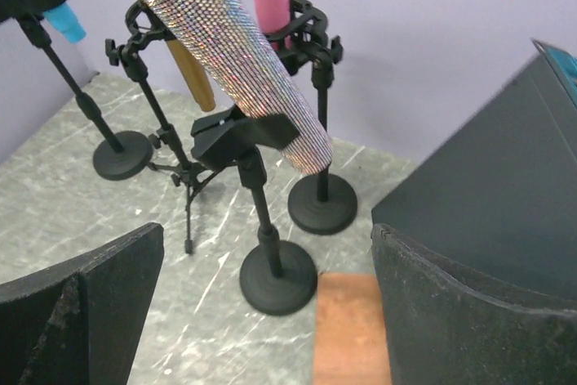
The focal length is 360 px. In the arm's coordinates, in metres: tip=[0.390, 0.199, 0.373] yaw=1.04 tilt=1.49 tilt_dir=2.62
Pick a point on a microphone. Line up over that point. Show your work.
Microphone: at (206, 17)
Going straight down, the gripper lands at: (302, 370)
Offset right in the image ≈ -0.027 m
Offset up in the image ≈ 0.101 m
Image right, in the arm's axes = (cos(yaw), sin(yaw)) = (cos(1.04), sin(1.04)) = (0.506, 0.862)
Image up, in the arm's axes = (-sin(yaw), cos(yaw)) = (-0.862, 0.506)
Move = offset right * image right + offset up * image up = -0.027 * (0.506, 0.862) + 0.101 * (-0.862, 0.506) = (-0.101, 0.028) m
New position = tip + move = (0.390, 0.199) + (-0.101, 0.028) = (0.289, 0.227) m
Length of the move = sqrt((-0.101)^2 + 0.028^2) = 0.105 m
Lined up before the move (within 0.02 m)? 0.105 >= 0.02, so no
